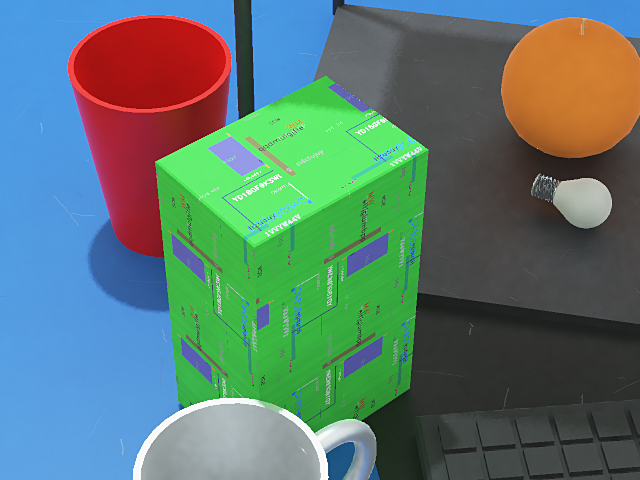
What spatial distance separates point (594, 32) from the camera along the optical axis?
805 mm

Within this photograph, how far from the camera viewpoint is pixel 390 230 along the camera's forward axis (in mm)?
626

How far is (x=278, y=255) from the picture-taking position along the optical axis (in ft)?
1.90

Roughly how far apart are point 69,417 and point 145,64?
20.2 cm

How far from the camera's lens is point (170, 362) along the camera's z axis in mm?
735

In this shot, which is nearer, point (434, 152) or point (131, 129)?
point (131, 129)

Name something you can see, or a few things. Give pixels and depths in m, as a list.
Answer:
- cup (143,137): 0.718 m
- box (295,257): 0.589 m

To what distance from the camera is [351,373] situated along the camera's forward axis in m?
0.67

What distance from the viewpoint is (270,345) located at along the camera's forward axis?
24.12 inches

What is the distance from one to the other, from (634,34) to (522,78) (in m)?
0.18

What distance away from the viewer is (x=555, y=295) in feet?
2.50

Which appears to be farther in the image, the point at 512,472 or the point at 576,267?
the point at 576,267

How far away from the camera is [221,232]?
58.3 centimetres

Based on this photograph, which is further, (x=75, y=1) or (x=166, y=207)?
(x=75, y=1)

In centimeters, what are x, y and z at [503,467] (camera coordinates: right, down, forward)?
(8.7, 10.7, 66.4)

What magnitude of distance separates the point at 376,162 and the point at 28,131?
13.34 inches

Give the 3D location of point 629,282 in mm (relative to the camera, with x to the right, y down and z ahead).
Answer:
(169, 23, 768)

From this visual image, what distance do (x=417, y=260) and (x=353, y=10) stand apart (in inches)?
13.46
